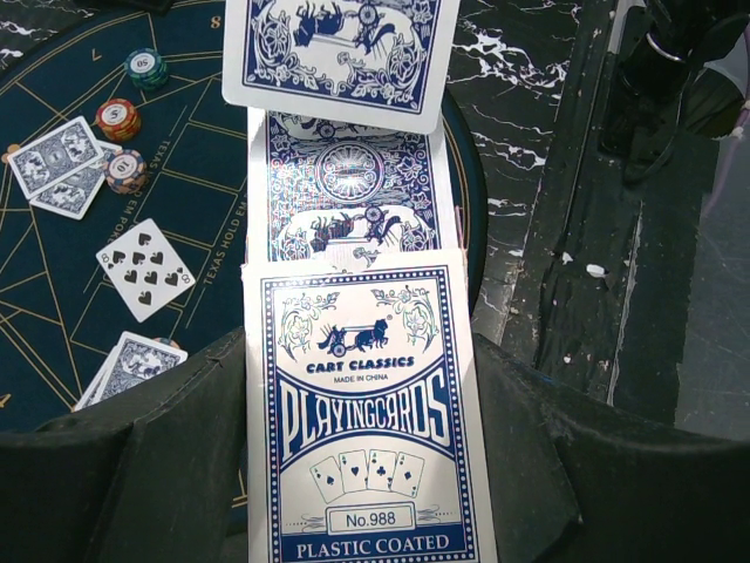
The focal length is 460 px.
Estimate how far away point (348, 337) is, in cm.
12.9
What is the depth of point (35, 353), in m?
0.41
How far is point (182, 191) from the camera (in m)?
0.46
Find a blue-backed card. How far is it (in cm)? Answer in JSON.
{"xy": [353, 61], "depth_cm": 13.1}
